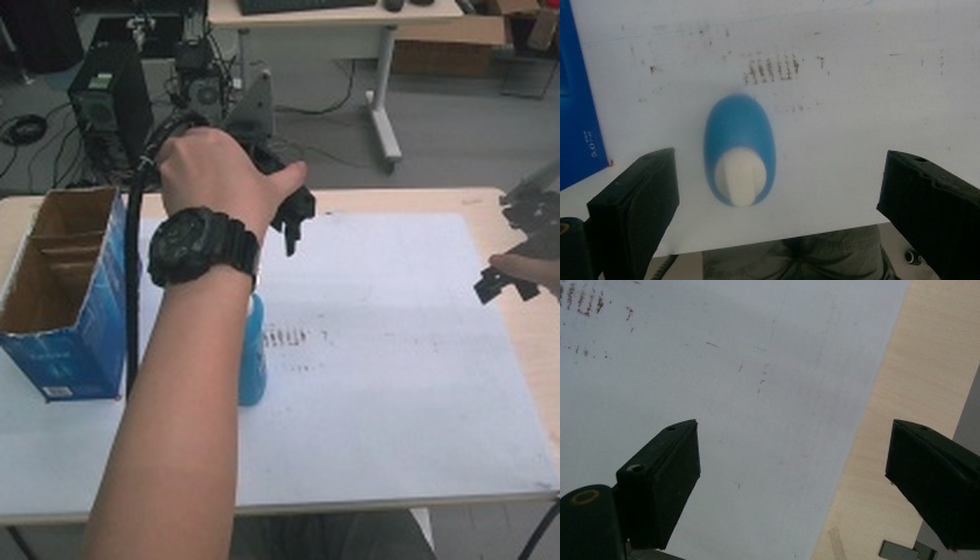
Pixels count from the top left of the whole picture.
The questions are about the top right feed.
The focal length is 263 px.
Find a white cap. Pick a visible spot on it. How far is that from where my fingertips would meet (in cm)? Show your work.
Where the fingertips would meet: pixel (774, 162), depth ≈ 11.4 cm
White cap: pixel (740, 178), depth ≈ 15.6 cm
Forward = object depth − fingertip depth = 15.6 − 11.4 = 4.2 cm
Right of the fingertips ≈ -1.7 cm
Down from the fingertips ≈ 1.2 cm
Distance = √(forward² + right² + down²) = √(4.2² + (-1.7)² + 1.2²) = 4.7 cm
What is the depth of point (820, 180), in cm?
36.7
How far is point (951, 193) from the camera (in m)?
0.07
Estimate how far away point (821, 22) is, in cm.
32.6
